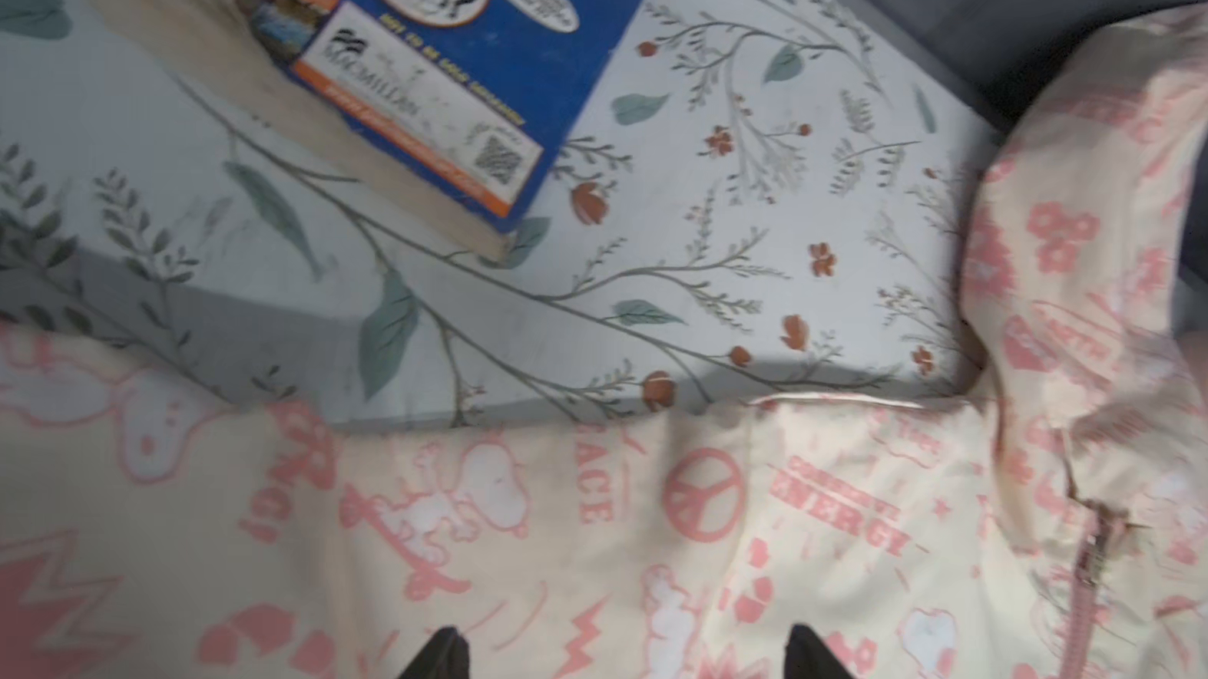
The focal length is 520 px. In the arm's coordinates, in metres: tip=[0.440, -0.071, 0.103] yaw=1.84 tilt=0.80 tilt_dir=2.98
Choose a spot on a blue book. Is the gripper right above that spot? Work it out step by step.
Blue book: pixel (448, 12)
Going straight down, the gripper lands at: (522, 582)
Offset right in the image: about -0.038 m
Offset up in the image: about 0.166 m
Image right, in the arm's axes = (cos(yaw), sin(yaw)) = (cos(1.84), sin(1.84)) = (-0.266, 0.964)
Image up, in the arm's axes = (-sin(yaw), cos(yaw)) = (-0.964, -0.266)
Move = offset right * image right + offset up * image up = -0.038 * (-0.266, 0.964) + 0.166 * (-0.964, -0.266) = (-0.150, -0.081) m
Target = tip + move = (0.440, -0.071) + (-0.150, -0.081) = (0.290, -0.152) m
Length of the move = sqrt((-0.150)^2 + (-0.081)^2) = 0.170 m
Lined up (within 0.02 m)? 0.170 >= 0.02, so no
